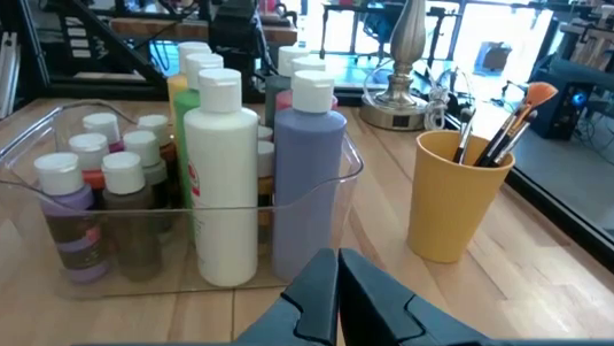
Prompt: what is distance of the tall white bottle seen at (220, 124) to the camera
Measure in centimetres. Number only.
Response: 22.9

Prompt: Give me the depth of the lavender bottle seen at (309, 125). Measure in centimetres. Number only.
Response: 24.2

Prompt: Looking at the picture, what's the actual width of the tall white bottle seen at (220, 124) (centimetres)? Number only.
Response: 4.4

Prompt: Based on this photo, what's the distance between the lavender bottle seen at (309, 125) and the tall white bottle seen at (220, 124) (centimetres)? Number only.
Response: 5.6

